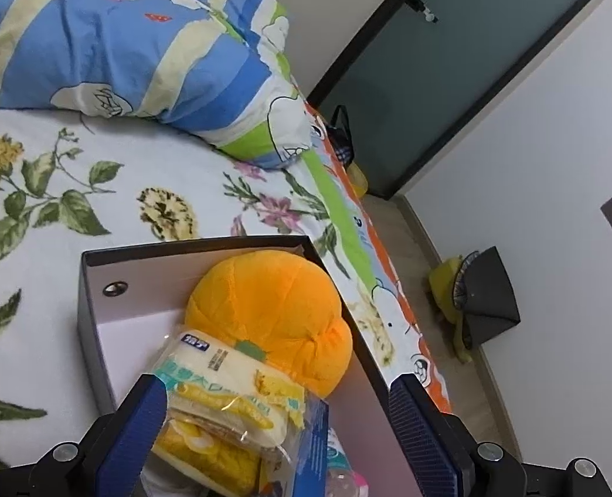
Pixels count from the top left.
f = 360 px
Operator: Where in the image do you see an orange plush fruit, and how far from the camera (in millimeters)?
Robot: column 278, row 315, 264mm
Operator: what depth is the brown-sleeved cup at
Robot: brown-sleeved cup not found
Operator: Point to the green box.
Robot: green box not visible
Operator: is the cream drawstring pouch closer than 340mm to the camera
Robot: not in the image
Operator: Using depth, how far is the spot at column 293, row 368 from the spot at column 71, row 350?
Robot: 191mm
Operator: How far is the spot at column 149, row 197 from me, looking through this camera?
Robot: 405mm
